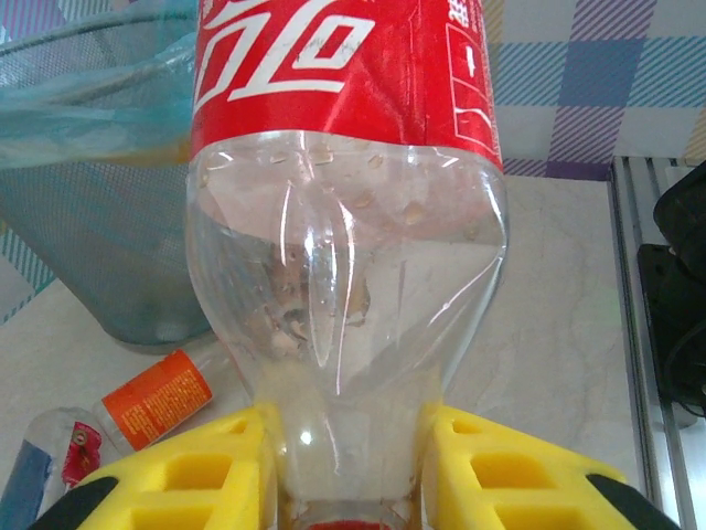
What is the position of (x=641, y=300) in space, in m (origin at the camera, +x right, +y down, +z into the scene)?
(0.302, 0.035, 0.439)

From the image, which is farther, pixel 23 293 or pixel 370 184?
pixel 23 293

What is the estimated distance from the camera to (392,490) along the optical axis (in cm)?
7.0

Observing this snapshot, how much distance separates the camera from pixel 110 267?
39.3cm

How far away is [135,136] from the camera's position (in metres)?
0.30

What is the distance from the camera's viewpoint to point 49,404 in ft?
1.46

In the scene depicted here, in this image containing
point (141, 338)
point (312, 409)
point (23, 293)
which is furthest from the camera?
point (23, 293)

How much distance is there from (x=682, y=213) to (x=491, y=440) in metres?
0.37

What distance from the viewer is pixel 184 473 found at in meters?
0.07

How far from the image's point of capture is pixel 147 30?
1.543 feet

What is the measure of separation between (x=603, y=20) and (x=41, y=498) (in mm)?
771

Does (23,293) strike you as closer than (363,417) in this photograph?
No

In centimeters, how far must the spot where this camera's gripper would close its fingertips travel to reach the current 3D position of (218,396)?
36.5

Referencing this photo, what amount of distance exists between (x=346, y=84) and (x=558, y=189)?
24.04 inches

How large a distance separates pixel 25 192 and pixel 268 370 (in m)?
0.35

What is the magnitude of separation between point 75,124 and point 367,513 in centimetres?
30.7

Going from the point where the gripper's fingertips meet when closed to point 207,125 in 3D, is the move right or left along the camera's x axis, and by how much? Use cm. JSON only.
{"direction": "left", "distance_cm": 2.7}

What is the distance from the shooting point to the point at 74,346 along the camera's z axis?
50.1 cm

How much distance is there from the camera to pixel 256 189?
0.07m

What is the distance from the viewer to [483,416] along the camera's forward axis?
0.37 m

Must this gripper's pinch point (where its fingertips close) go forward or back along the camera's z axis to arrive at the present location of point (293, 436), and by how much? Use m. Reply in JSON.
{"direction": "back", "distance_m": 0.021}

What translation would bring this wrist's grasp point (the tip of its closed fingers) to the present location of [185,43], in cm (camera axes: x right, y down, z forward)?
(-12.3, -20.4, 23.3)

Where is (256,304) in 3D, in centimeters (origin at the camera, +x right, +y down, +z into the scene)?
(-1.6, 0.7, 7.5)

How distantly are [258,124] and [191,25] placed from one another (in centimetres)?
44.9

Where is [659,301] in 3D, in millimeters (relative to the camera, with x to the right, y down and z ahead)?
(301, 34, 414)

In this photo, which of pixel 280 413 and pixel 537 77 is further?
pixel 537 77

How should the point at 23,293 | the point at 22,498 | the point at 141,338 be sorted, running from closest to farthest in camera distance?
the point at 22,498
the point at 141,338
the point at 23,293
